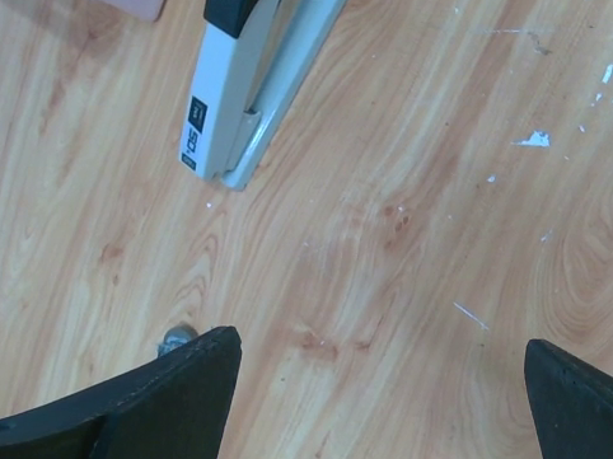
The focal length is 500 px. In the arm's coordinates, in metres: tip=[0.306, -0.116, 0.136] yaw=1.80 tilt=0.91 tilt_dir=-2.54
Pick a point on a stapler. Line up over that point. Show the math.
Stapler: pixel (267, 20)
Where the gripper would land: (481, 310)
Gap right in the picture: about -0.102 m
Gap up in the picture: about 0.147 m
Picture right, in the arm's axes = (cos(yaw), sin(yaw)) = (cos(1.80), sin(1.80)) = (-0.227, 0.974)
Picture up, in the arm's axes = (-sin(yaw), cos(yaw)) = (-0.974, -0.227)
Move = gap right * picture right + gap up * picture up = -0.102 * (-0.227, 0.974) + 0.147 * (-0.974, -0.227) = (-0.120, -0.133) m
New position = tip + move = (0.306, -0.116) + (-0.120, -0.133) = (0.186, -0.249) m
Length of the move = sqrt((-0.120)^2 + (-0.133)^2) = 0.179 m
Lined up before the move (within 0.02 m)? 0.179 >= 0.02, so no
